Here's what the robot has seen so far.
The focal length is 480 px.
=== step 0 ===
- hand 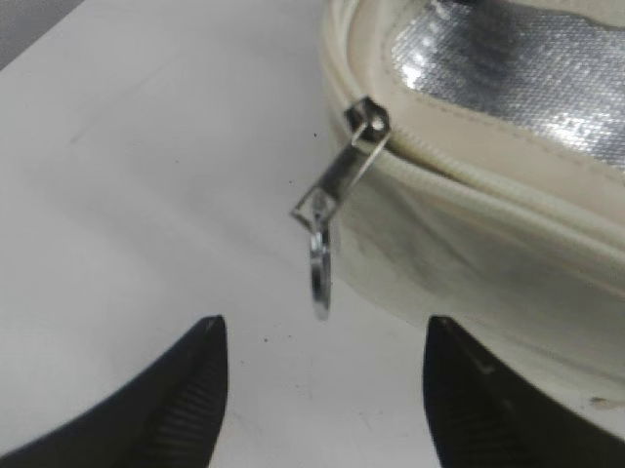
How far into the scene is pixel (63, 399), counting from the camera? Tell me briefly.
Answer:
About 0.221 meters.
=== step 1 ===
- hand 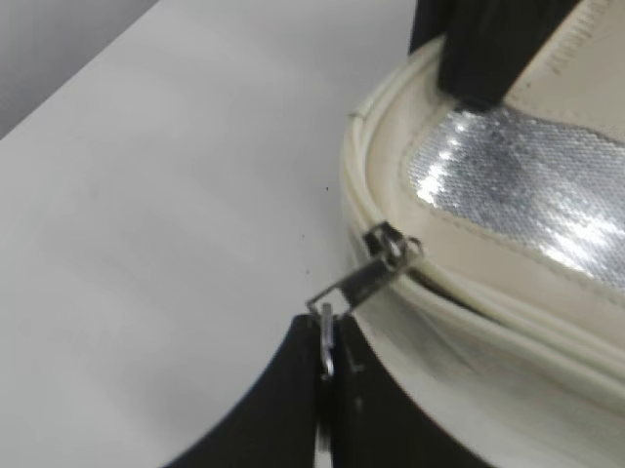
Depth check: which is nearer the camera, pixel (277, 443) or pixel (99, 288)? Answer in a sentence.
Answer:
I'd say pixel (277, 443).
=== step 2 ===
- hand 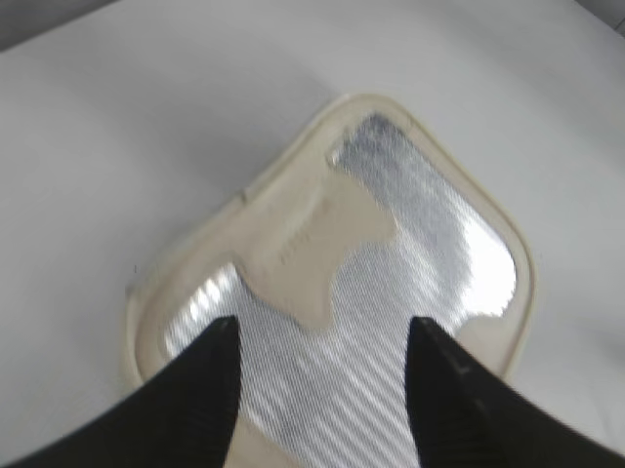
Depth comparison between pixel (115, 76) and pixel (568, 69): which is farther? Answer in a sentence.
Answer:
Pixel (568, 69) is the more distant one.
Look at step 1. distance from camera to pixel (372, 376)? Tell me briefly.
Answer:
Maybe 0.087 meters.
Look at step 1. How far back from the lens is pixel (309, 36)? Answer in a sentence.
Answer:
It's about 0.320 meters away.
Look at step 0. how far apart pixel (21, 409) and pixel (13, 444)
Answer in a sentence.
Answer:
The distance is about 0.015 meters.
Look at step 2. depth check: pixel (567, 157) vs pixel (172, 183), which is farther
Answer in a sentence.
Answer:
It's pixel (567, 157).
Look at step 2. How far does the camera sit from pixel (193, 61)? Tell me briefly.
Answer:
Around 0.411 meters.
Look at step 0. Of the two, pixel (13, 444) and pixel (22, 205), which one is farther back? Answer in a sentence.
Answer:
Pixel (22, 205) lies farther out.
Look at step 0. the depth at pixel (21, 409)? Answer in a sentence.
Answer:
Pixel (21, 409) sits about 0.221 meters away.
